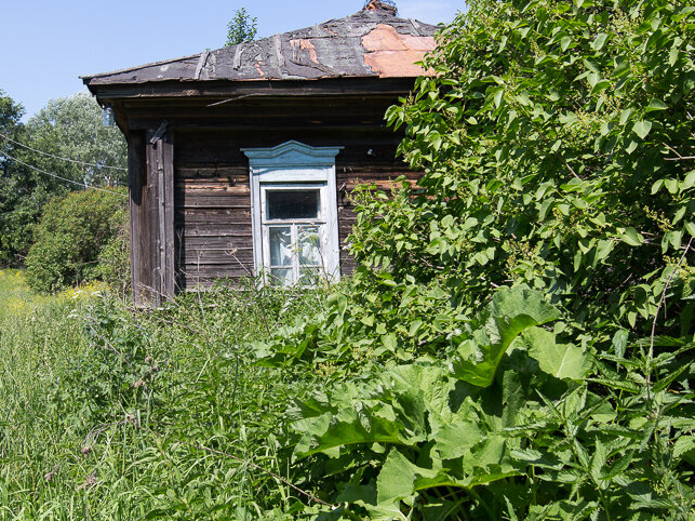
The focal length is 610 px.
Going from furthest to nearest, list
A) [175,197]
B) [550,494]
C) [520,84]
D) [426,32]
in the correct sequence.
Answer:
[426,32]
[175,197]
[520,84]
[550,494]

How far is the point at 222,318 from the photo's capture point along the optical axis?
507cm

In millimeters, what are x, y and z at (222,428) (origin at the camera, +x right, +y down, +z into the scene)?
(-631, 842, 2976)

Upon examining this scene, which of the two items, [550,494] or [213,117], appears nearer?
[550,494]

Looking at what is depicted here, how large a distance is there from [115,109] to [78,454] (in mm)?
5923

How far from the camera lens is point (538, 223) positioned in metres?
2.73

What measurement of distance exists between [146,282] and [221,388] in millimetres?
5937

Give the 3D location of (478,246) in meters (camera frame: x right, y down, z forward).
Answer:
(0.64, -0.07, 3.10)

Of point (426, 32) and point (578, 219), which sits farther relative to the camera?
point (426, 32)

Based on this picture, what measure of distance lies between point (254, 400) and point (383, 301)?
2.94 feet

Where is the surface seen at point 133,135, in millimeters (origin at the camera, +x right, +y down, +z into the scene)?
(-3036, -1770, 8403)

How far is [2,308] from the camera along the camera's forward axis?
1178 cm

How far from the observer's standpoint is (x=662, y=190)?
2.30 meters

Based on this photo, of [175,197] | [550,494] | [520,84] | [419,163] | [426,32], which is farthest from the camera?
[426,32]

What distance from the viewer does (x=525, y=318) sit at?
6.92 ft

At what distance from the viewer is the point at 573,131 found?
2423mm

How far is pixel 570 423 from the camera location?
1.72m

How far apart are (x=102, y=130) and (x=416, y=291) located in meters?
55.4

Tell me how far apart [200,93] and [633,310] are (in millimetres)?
6299

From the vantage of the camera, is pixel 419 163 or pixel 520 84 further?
pixel 419 163

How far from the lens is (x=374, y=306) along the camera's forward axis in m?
3.40

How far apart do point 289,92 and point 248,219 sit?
68.8 inches

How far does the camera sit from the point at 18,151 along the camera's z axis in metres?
43.4
